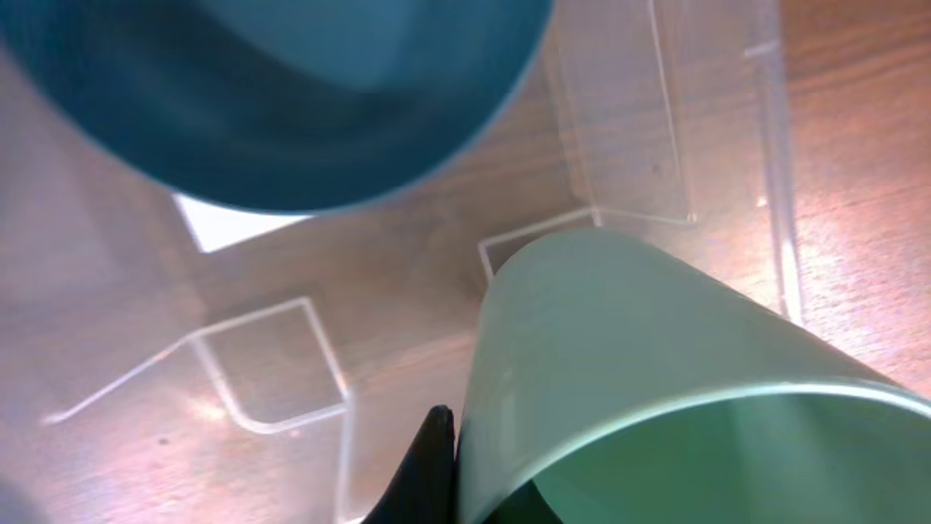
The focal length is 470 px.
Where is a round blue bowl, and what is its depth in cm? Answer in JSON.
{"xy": [288, 106], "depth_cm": 21.7}
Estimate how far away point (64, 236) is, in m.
0.25
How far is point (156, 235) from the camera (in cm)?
25.6
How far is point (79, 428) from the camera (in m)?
0.28
